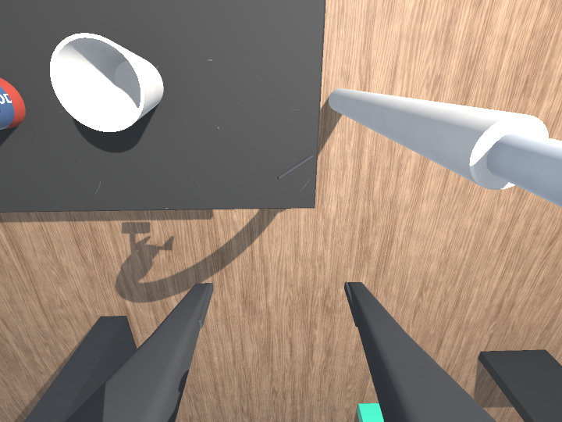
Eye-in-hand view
the cup at 103,82 depth (from camera) (centimetres): 28.4
camera-to-pixel 204,341 distance (centimetres): 177.4
farther from lens, pixel 472,61 or pixel 339,413: pixel 339,413
Euclidean distance pixel 472,61 to the cup at 103,82 (centimetres): 136.4
sensor-to-pixel 192,60 distance (centimetres): 29.6
spatial distance pixel 204,341 to pixel 192,60 (centimetres): 181.7
pixel 382,17 range from camera (centimetres): 106.1
